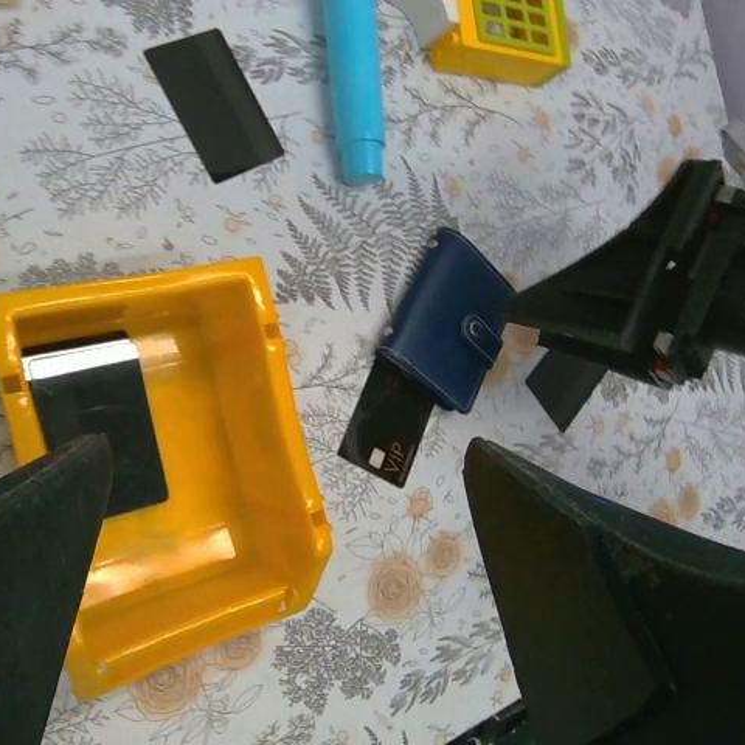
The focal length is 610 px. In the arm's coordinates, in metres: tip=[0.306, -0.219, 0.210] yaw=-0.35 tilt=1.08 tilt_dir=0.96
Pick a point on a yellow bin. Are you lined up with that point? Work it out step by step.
Yellow bin: at (193, 570)
Spot straight below the gripper: (133, 459)
Gap right in the picture ≈ 0.035 m
Gap up in the picture ≈ -0.058 m
Picture right, in the arm's axes = (cos(yaw), sin(yaw)) = (cos(-0.35), sin(-0.35)) = (0.939, -0.343)
Picture up, in the arm's axes = (-sin(yaw), cos(yaw)) = (0.343, 0.939)
Move = gap right × picture right + gap up × picture up = 0.035 × (0.939, -0.343) + (-0.058) × (0.343, 0.939) = (0.013, -0.066) m
New position = tip + move = (0.306, -0.219) + (0.013, -0.066) = (0.319, -0.285) m
Distance to move = √(0.013² + (-0.066)²) = 0.067 m
Lined up (within 0.02 m)? 0.067 ≥ 0.02, so no
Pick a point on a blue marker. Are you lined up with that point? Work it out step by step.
Blue marker: at (345, 27)
Spot straight below the gripper: (133, 459)
Gap right in the picture ≈ 0.109 m
Gap up in the picture ≈ 0.264 m
Picture right, in the arm's axes = (cos(yaw), sin(yaw)) = (cos(-0.35), sin(-0.35)) = (0.939, -0.343)
Picture up, in the arm's axes = (-sin(yaw), cos(yaw)) = (0.343, 0.939)
Move = gap right × picture right + gap up × picture up = 0.109 × (0.939, -0.343) + 0.264 × (0.343, 0.939) = (0.193, 0.211) m
New position = tip + move = (0.306, -0.219) + (0.193, 0.211) = (0.499, -0.008) m
Distance to move = √(0.193² + 0.211²) = 0.286 m
Lined up (within 0.02 m)? 0.286 ≥ 0.02, so no
